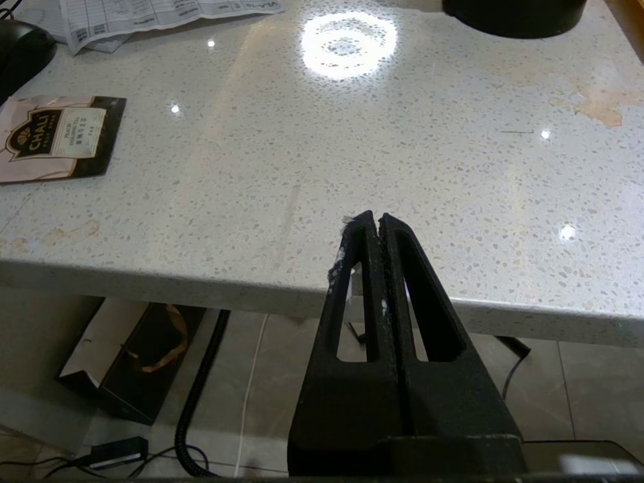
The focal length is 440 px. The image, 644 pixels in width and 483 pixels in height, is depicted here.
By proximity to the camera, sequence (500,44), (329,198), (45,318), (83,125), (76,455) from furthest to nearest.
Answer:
(76,455)
(45,318)
(500,44)
(83,125)
(329,198)

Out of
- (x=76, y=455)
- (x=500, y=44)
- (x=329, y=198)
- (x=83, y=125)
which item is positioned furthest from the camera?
(x=76, y=455)

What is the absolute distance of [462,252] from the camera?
10.29 inches

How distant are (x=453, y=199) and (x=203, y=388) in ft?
3.251

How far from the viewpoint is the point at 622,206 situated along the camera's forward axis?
0.278m

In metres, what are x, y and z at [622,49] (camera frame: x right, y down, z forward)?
(0.278, -0.177, 0.389)

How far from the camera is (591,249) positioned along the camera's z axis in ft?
0.853

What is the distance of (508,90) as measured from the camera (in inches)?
14.12

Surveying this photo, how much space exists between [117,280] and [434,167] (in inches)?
8.89

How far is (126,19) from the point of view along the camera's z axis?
0.438 m

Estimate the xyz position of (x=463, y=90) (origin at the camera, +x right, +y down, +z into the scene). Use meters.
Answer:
(0.119, -0.126, 0.360)

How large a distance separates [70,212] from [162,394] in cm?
88.2

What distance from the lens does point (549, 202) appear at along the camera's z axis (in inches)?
11.12

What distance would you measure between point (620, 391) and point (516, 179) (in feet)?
3.434

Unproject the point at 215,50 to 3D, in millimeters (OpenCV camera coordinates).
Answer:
(-100, -180, 412)

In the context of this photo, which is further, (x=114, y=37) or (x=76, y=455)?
(x=76, y=455)

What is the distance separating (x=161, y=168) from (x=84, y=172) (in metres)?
0.057

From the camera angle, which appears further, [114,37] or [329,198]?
[114,37]

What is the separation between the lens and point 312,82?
14.74 inches

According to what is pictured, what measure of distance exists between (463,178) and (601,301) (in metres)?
0.115

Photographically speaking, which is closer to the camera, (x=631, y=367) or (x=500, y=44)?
(x=500, y=44)

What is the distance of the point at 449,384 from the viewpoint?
78 mm

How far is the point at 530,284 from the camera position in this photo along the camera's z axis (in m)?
0.247
